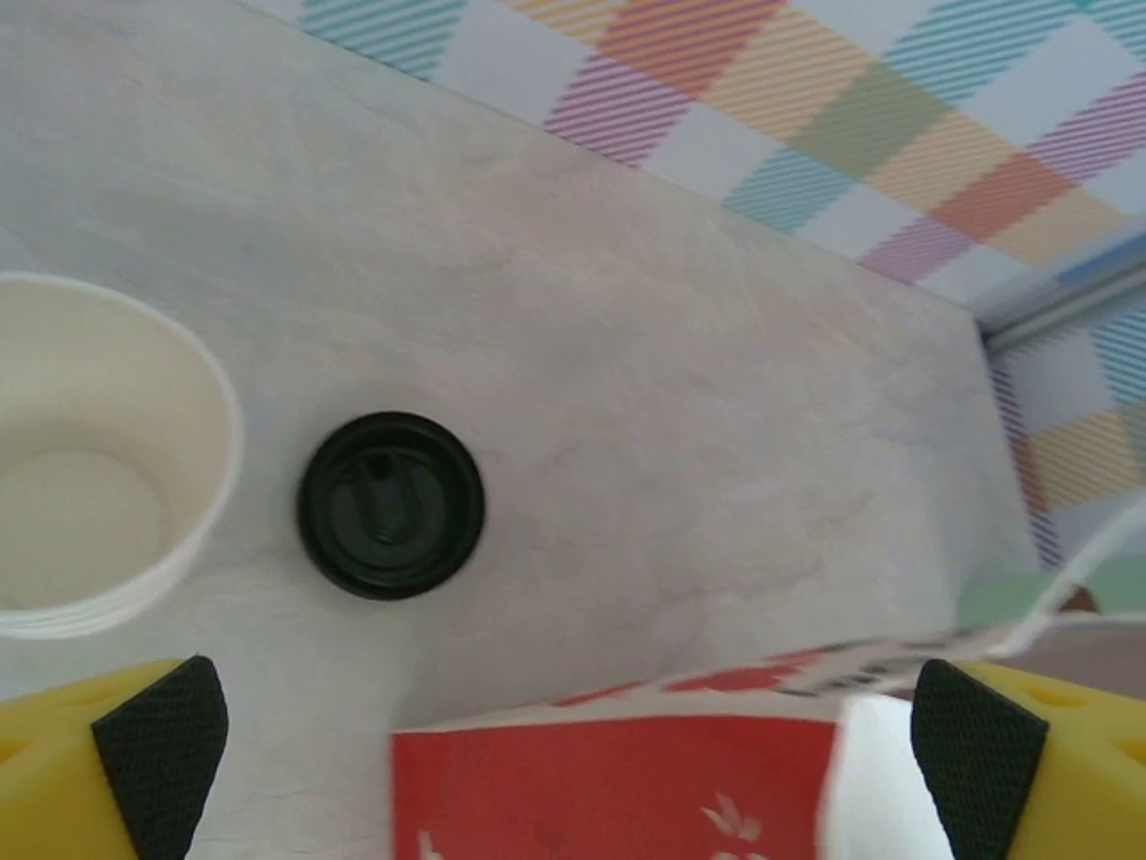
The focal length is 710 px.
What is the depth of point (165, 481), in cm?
26.1
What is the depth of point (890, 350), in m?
0.670
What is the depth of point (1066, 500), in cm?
73.6
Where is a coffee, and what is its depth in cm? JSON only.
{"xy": [391, 504], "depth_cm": 35.1}
